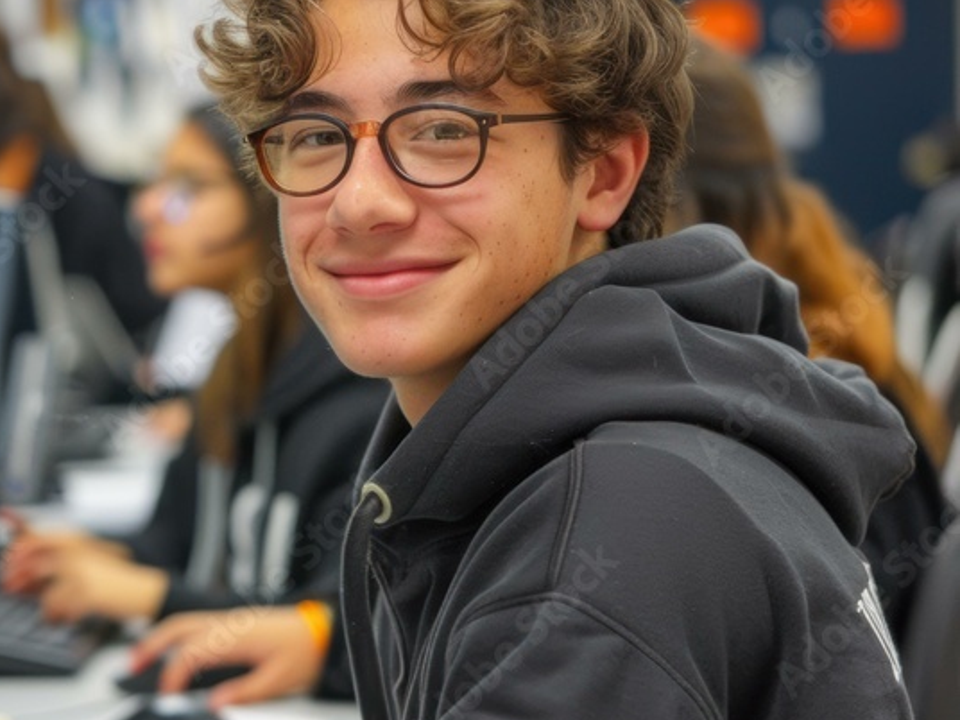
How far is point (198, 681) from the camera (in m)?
1.889
